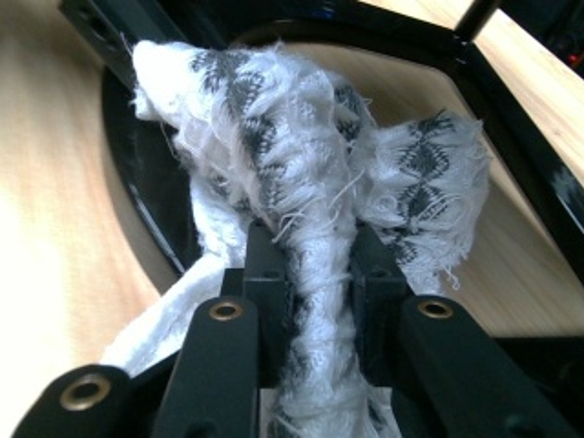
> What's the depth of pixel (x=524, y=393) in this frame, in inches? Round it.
2 in
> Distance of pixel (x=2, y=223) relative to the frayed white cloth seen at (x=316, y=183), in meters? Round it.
0.09 m
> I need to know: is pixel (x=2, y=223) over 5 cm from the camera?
yes
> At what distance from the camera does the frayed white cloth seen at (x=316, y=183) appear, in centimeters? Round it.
8 cm
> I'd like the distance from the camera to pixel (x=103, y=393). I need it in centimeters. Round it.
6 cm
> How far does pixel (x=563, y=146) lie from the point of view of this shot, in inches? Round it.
11 in
